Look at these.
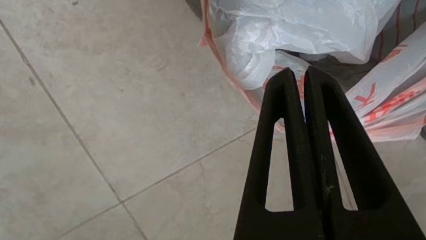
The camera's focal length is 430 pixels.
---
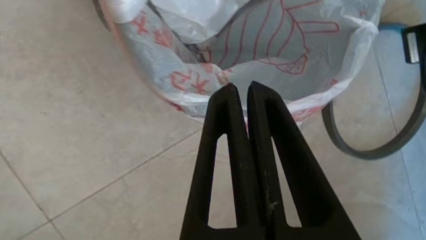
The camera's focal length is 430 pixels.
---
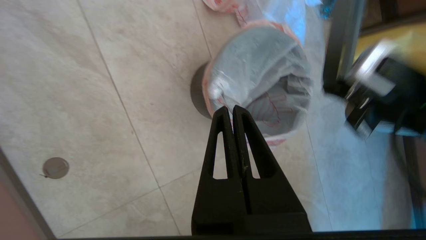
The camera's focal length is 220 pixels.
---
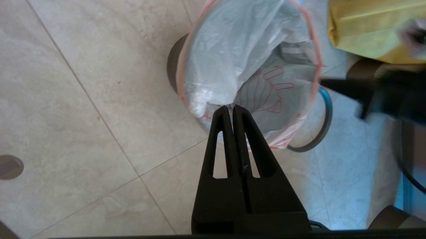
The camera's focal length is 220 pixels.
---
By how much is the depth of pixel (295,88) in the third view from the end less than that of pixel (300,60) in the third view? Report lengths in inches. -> 3.7 inches.
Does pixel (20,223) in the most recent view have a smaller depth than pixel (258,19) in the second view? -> Nope.
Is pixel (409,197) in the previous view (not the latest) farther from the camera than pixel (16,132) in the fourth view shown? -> Yep.
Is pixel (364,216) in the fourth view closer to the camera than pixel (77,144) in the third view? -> Nope.
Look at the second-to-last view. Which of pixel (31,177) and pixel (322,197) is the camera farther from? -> Pixel (322,197).
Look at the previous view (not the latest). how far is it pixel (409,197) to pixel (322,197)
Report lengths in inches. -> 24.1 inches.
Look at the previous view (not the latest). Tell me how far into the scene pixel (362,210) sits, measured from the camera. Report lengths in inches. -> 40.4 inches.
